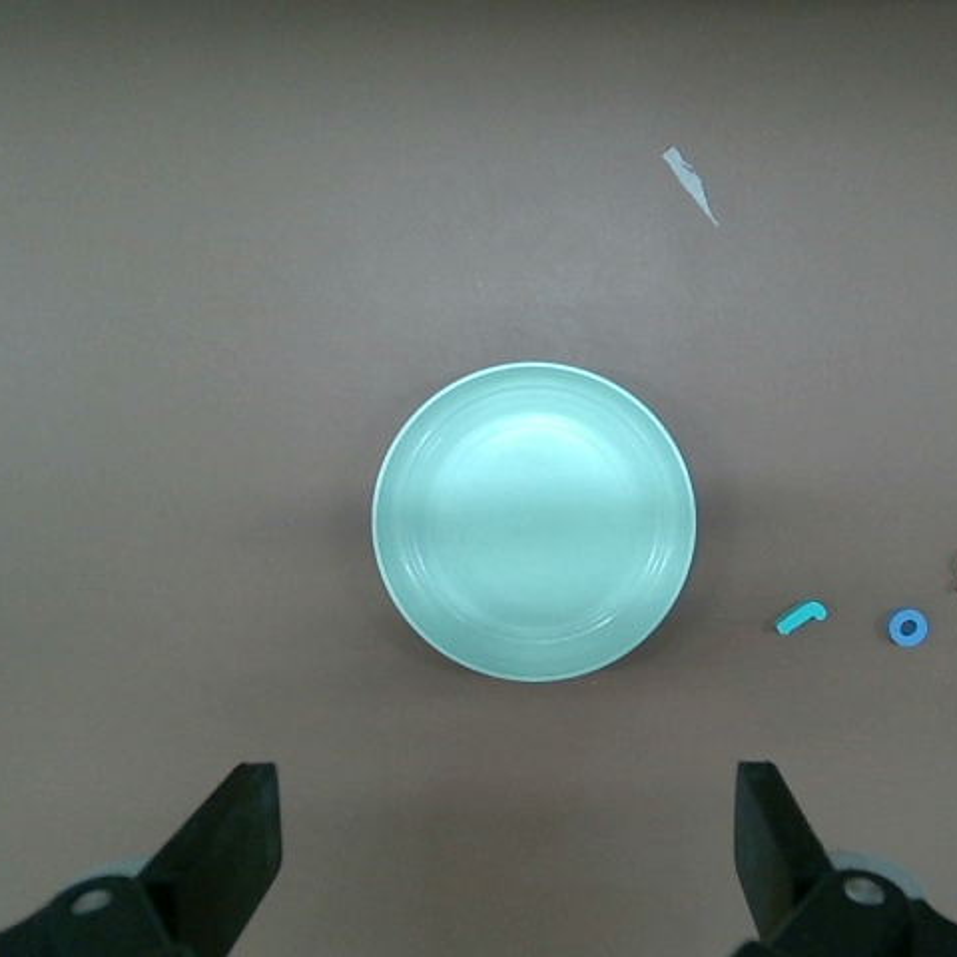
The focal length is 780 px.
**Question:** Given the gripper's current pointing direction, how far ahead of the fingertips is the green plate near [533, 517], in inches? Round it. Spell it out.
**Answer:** thirteen inches

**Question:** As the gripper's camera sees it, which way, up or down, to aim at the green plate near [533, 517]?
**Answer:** up

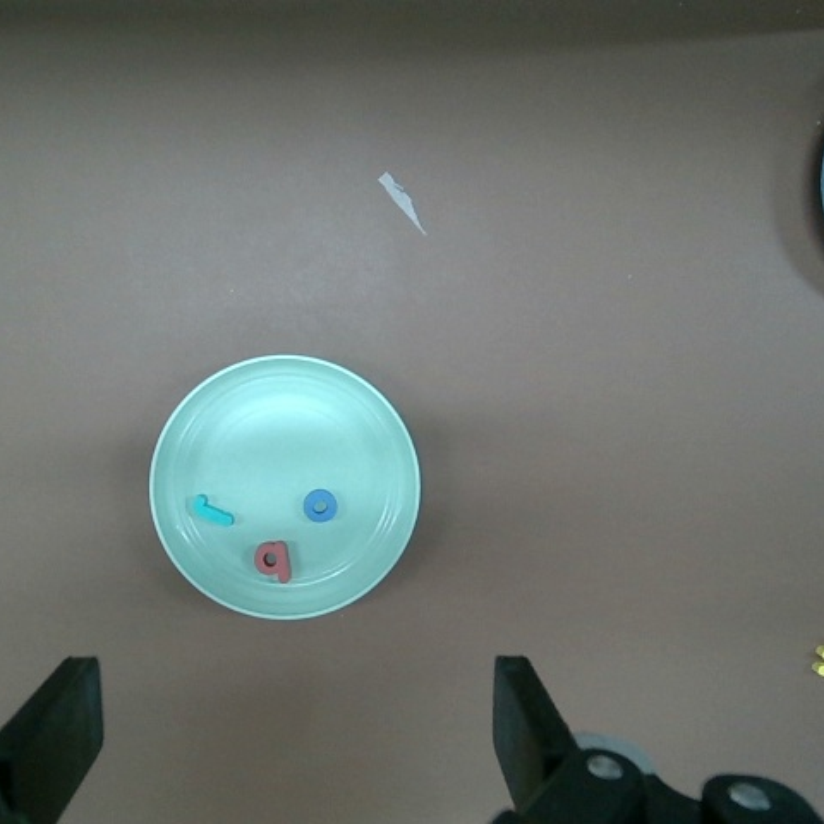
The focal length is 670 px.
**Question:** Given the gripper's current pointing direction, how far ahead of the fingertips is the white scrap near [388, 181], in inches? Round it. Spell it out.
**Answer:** fourteen inches

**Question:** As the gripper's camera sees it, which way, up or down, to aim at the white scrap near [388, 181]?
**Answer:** up

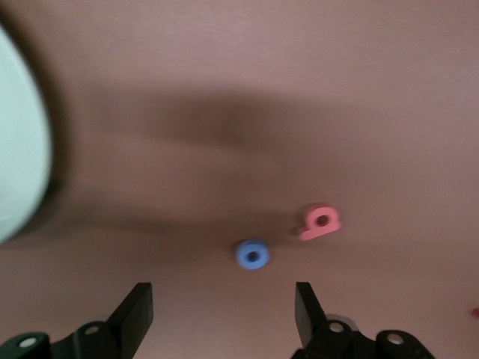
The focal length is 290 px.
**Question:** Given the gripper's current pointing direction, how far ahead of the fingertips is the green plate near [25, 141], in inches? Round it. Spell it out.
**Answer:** one inch

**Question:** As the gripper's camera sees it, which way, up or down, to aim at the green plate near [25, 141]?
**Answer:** up

